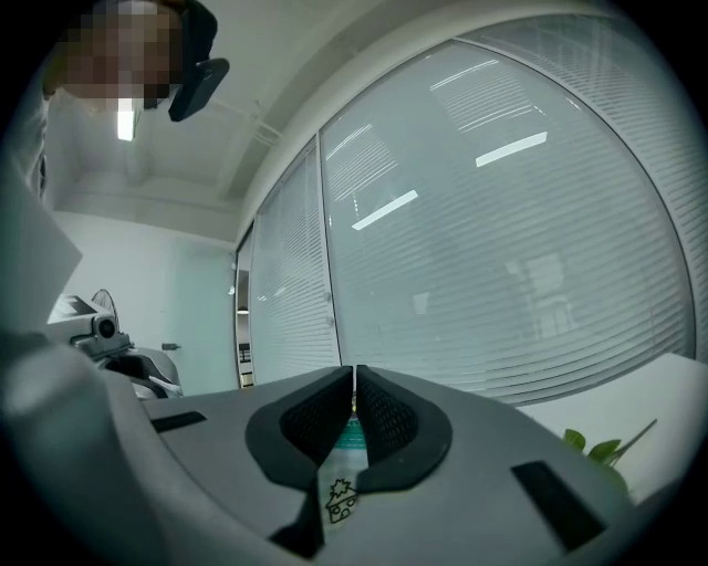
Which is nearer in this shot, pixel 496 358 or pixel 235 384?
pixel 496 358

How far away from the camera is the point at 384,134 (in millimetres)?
551

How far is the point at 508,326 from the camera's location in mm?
279

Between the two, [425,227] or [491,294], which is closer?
[491,294]

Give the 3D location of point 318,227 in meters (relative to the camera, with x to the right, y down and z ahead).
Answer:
(-0.179, -0.263, 0.755)

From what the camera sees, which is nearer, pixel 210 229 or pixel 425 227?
pixel 425 227

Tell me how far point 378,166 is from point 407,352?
649mm

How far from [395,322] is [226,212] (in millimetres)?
3091

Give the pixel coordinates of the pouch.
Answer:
(340, 489)

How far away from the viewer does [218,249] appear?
1946 millimetres

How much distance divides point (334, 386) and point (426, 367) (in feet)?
1.287

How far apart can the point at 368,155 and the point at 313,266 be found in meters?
0.541

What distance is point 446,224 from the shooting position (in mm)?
390

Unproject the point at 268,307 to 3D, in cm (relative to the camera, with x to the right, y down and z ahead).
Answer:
(-58.9, 16.9, 104.1)

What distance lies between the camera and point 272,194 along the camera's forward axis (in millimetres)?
1363

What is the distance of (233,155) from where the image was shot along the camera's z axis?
1620 millimetres

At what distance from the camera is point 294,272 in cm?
85.2

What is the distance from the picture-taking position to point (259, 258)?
129.5 centimetres
